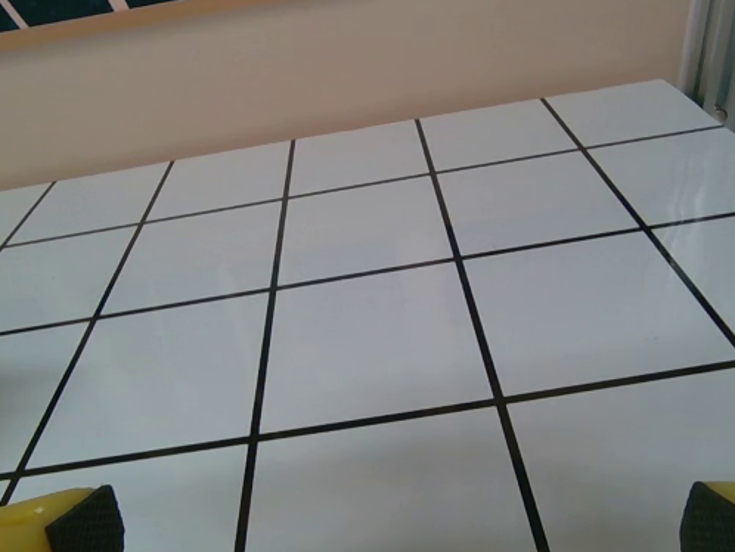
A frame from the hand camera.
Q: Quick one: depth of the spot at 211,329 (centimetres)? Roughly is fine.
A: 30
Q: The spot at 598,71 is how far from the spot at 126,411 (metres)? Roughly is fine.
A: 0.42
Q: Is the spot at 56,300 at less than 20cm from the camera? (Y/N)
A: N
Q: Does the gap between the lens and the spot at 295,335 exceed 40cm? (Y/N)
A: N
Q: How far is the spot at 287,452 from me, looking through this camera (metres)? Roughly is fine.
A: 0.23
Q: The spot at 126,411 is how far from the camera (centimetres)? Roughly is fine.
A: 26
